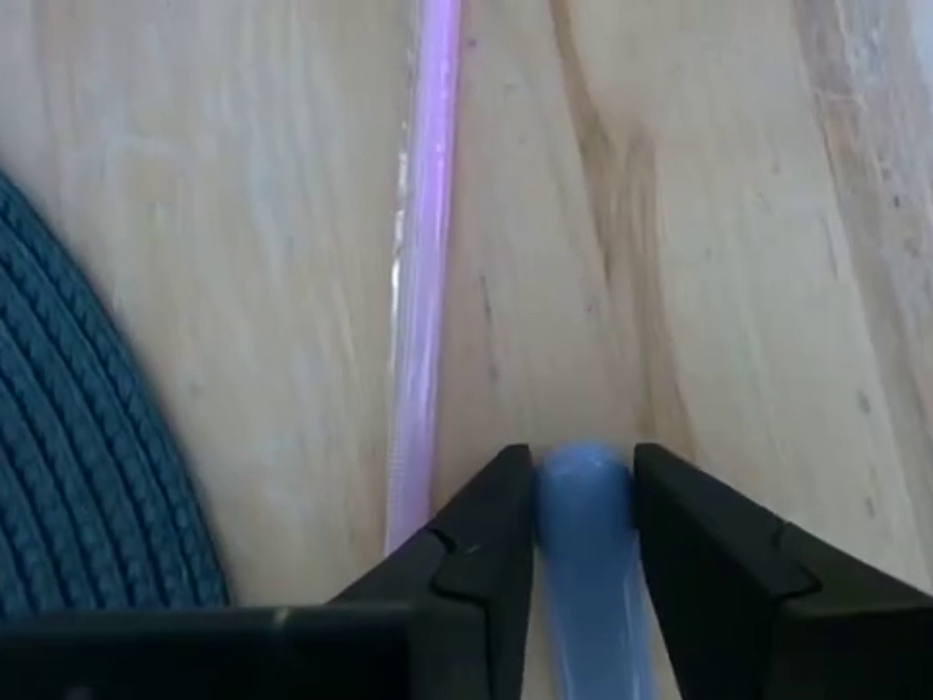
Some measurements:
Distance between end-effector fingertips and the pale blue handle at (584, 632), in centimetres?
The pale blue handle at (584, 632) is located 2.9 centimetres from the end effector's fingertips.
